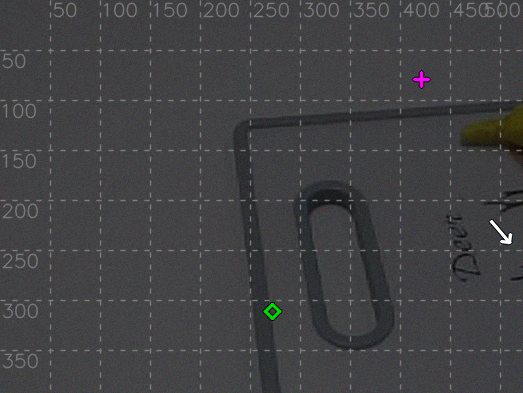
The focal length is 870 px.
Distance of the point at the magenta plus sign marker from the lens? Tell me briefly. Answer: 54.8 cm or so.
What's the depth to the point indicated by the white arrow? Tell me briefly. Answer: About 44.6 cm.
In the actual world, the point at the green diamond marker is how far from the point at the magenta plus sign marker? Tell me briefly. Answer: Roughly 20.4 cm in a straight line.
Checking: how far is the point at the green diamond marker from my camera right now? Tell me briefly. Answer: Looks like 42.2 cm.
